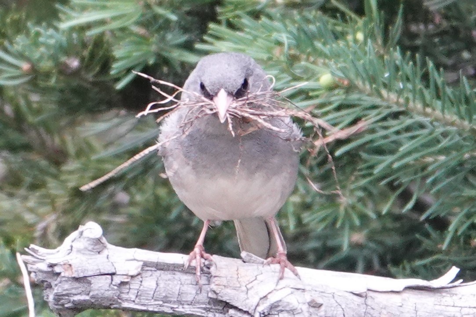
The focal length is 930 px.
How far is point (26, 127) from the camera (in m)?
0.510
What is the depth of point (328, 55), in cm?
39.9
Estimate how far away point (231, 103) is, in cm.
41.0
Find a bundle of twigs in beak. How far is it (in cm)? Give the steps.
Position in the image: (236, 110)
Opposite edges: (79, 188), (362, 122)
Span in pixels = √((362 − 79)² + (188 − 122)²) = 291 px
Physical span ≈ 12.9 cm
Distance = focal length × physical span ÷ span in pixels = 930 × 12.9 ÷ 291 = 41.2 cm
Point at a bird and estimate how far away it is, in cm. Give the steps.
Position in the image: (232, 159)
Opposite edges: (211, 54), (280, 278)
Span in pixels = √((280 − 211)² + (278 − 54)²) = 234 px
Physical span ≈ 11.3 cm
Distance = focal length × physical span ÷ span in pixels = 930 × 11.3 ÷ 234 = 44.9 cm
